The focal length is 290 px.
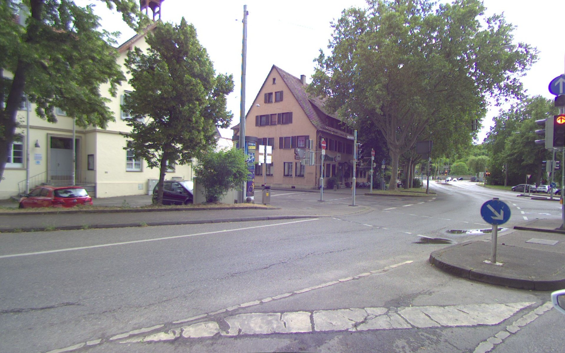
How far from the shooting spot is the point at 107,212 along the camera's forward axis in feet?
29.8

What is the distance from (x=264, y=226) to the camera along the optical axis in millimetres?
8388

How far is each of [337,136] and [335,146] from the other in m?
1.48

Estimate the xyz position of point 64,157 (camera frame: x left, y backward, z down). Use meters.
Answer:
(16.47, -21.66, -1.53)

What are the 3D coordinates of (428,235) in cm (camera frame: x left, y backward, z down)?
(-397, -796, 151)

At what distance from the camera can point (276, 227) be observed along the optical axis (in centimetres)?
867

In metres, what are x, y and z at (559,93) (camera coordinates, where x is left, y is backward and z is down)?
(-7.88, -8.29, -2.34)

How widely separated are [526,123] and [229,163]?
228 feet

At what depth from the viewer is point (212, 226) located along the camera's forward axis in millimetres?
8268

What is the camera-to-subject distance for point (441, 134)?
39.4m

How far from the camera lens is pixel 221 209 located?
10481mm

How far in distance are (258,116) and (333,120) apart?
35.3ft

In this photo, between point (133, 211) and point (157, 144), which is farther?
point (157, 144)

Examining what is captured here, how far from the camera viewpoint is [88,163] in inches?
855

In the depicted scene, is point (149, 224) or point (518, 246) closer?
point (518, 246)

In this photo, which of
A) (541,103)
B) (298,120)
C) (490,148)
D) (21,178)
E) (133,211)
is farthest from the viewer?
(490,148)

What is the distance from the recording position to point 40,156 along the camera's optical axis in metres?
19.9

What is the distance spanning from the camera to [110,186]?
21.0 meters

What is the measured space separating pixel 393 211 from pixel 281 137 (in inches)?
913

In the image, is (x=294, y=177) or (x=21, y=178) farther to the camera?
(x=294, y=177)

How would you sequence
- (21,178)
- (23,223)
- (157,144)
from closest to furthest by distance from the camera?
(23,223), (157,144), (21,178)

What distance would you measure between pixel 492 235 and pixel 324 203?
9197 millimetres

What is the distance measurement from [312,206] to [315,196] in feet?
23.9
